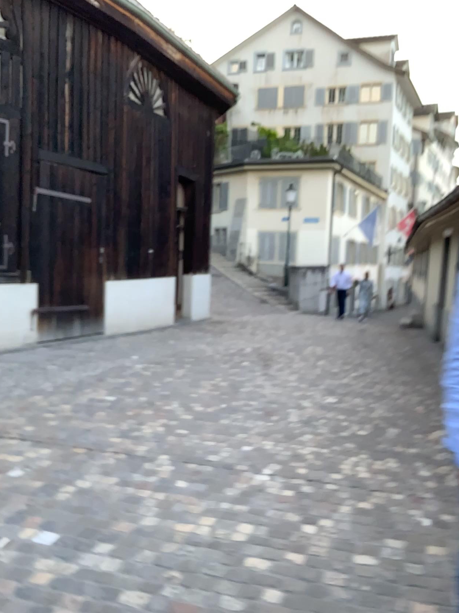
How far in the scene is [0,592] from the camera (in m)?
2.26

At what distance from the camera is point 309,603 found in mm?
2234

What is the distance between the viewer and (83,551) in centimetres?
258

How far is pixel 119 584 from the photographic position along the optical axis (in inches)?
92.0

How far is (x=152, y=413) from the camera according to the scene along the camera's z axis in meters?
4.81

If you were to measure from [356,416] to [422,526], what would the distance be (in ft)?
6.48

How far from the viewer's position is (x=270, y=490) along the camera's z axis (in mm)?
3285

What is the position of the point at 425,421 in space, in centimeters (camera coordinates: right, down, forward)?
(158, 93, 475)

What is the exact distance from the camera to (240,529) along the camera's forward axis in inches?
111

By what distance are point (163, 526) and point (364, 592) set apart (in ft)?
3.28

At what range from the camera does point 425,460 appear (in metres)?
3.84

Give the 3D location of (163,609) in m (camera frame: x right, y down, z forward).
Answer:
(-0.24, 1.12, 2.18)

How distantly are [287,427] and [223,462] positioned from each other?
0.93 meters

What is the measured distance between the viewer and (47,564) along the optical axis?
97.1 inches

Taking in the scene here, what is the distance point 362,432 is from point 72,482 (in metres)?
2.16

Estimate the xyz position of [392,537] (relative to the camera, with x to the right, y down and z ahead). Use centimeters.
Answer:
(77, 109, 277)
